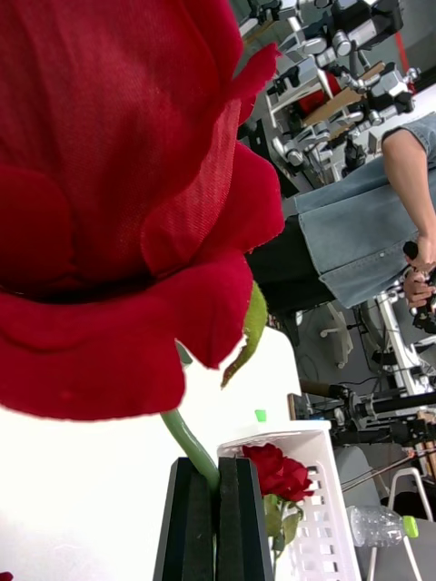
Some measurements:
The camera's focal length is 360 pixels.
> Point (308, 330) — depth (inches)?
~123.8 inches
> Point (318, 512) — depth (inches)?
~24.9 inches
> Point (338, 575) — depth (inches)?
~23.2 inches
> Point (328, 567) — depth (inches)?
~23.6 inches
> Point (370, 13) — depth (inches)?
~77.8 inches
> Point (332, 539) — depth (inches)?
~24.0 inches
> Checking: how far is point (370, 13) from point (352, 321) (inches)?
~108.9 inches
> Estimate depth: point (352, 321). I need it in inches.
~153.0 inches
